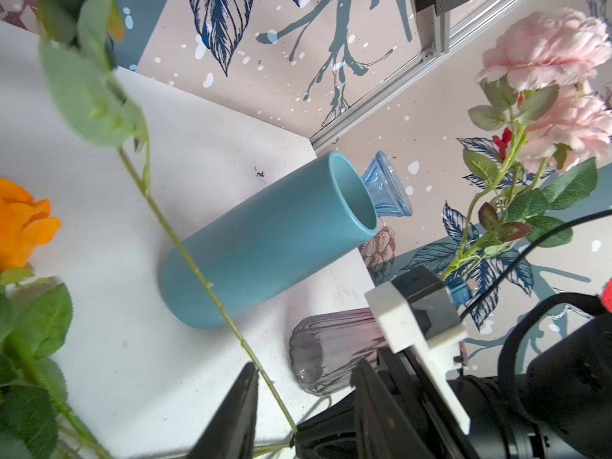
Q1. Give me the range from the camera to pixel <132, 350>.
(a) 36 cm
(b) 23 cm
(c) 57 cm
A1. (b) 23 cm

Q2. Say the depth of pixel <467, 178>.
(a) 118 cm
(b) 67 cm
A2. (b) 67 cm

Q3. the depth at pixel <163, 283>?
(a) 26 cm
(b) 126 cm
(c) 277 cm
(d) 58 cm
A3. (a) 26 cm

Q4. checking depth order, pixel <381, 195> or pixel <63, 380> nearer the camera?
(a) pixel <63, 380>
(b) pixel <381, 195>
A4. (a) pixel <63, 380>

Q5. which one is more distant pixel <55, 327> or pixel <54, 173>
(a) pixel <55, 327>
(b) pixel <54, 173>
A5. (b) pixel <54, 173>

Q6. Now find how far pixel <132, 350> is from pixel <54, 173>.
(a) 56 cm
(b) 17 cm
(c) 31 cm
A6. (b) 17 cm

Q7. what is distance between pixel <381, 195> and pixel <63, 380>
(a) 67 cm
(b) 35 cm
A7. (b) 35 cm

